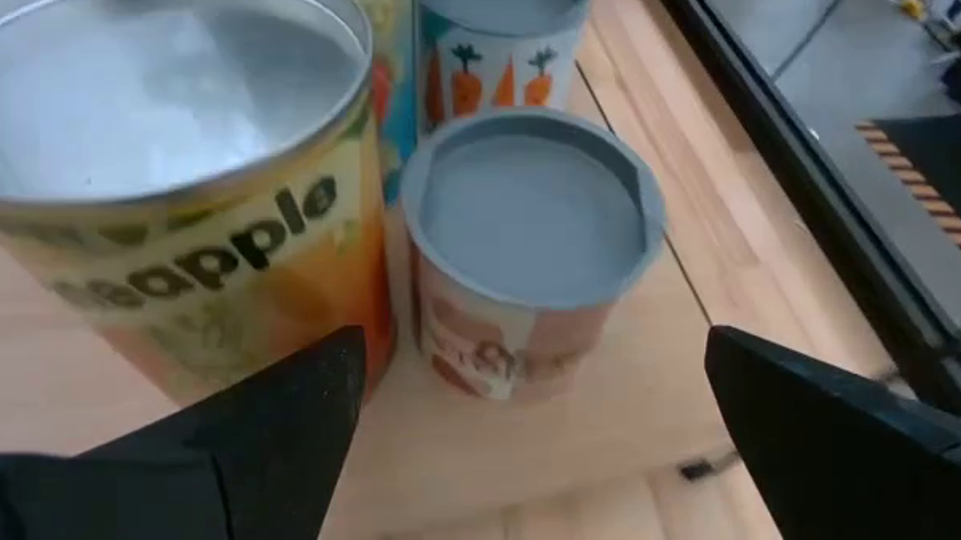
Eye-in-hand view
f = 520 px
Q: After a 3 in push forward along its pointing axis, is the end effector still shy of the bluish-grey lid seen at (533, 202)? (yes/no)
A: No
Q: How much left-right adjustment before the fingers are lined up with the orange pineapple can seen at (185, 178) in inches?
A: Left 2 in
